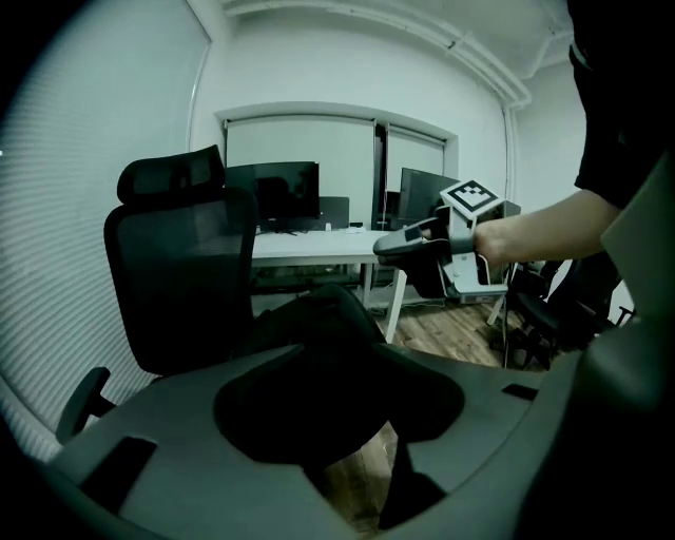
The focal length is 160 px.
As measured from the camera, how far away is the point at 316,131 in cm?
112.8

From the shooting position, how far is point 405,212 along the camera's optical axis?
1116 millimetres

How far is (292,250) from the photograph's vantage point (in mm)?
687

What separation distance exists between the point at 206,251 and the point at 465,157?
2.239 meters

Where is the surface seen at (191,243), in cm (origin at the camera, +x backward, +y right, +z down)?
(-36.3, -42.1, -6.9)

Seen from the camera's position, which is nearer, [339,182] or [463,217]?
[463,217]

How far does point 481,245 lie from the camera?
14.8cm

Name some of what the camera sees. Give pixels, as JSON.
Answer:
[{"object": "bag", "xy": [315, 315]}]

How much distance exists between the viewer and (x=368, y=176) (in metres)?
1.340

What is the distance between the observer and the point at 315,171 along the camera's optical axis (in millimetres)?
931

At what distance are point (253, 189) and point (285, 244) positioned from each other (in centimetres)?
48.3

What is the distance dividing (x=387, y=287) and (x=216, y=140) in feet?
7.364

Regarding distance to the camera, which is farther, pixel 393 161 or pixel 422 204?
pixel 393 161

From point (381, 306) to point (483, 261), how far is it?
1517 mm

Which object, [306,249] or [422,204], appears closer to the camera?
[306,249]

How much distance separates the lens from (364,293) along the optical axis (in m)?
1.462

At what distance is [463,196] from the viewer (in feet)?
0.548

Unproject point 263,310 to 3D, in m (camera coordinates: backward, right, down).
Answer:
(-1.388, -0.698, 0.407)
